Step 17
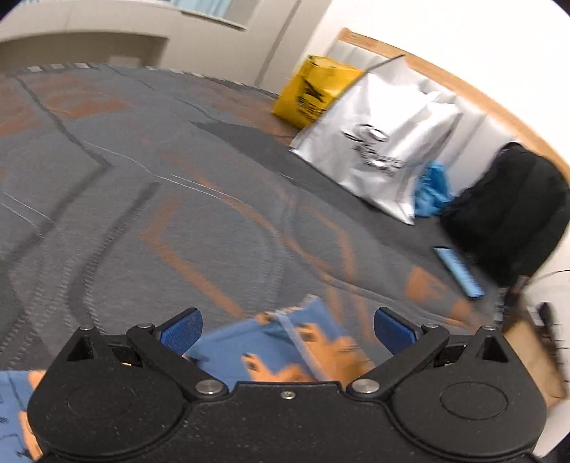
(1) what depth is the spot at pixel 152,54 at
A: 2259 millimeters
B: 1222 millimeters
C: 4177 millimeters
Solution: B: 1222 millimeters
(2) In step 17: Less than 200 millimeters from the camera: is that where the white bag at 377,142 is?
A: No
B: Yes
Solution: A: No
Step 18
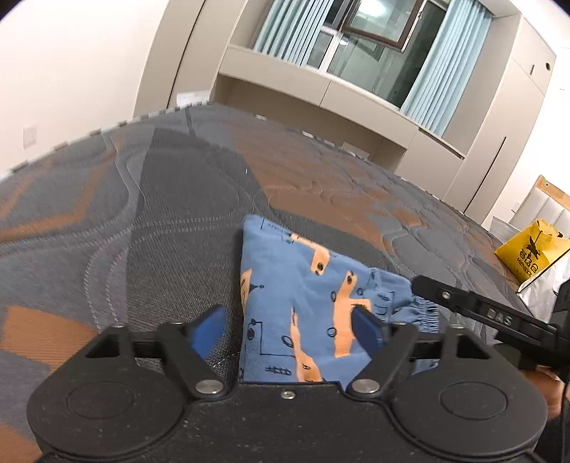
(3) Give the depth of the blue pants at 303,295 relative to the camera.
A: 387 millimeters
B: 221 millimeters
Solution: B: 221 millimeters
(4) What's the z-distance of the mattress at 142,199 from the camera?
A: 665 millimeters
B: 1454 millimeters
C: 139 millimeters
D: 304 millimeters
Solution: D: 304 millimeters
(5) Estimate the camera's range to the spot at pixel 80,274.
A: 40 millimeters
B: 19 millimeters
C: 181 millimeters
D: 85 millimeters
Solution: C: 181 millimeters
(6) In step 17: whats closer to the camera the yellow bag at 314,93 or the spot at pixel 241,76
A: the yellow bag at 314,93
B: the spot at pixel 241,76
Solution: A: the yellow bag at 314,93
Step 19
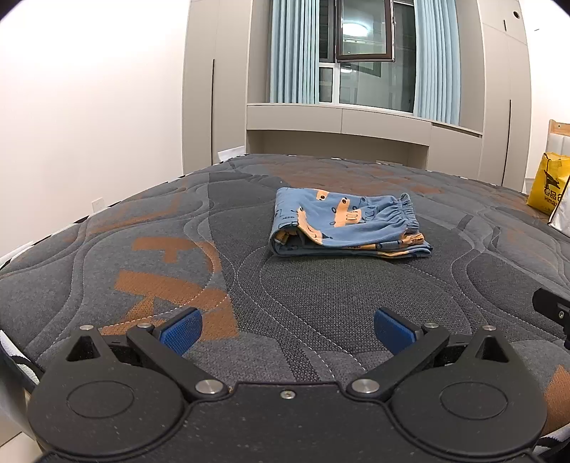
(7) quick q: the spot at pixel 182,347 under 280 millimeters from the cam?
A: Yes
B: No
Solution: A: Yes
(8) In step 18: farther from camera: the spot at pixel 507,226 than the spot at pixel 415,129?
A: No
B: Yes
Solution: A: No
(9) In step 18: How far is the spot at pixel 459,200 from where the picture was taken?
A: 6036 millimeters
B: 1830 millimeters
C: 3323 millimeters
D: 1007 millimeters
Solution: B: 1830 millimeters
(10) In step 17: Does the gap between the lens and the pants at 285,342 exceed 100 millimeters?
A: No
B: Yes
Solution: B: Yes
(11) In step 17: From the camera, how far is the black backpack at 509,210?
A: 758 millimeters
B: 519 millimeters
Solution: B: 519 millimeters
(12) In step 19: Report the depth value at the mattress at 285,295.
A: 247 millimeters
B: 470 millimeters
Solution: A: 247 millimeters
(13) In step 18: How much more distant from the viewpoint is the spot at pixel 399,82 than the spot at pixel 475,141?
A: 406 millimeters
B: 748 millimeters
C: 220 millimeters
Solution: A: 406 millimeters
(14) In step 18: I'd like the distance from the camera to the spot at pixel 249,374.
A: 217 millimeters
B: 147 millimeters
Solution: B: 147 millimeters
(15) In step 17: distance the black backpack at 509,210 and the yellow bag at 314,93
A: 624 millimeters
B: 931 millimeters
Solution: A: 624 millimeters
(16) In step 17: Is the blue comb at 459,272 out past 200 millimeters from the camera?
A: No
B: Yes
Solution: B: Yes
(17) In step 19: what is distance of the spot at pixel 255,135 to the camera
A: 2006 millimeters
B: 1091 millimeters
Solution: A: 2006 millimeters
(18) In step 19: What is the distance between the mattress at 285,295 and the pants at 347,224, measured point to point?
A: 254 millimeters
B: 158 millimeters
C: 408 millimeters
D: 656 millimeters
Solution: B: 158 millimeters
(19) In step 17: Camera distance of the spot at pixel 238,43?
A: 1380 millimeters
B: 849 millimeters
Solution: A: 1380 millimeters
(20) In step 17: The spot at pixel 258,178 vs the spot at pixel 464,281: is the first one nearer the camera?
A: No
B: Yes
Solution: B: Yes
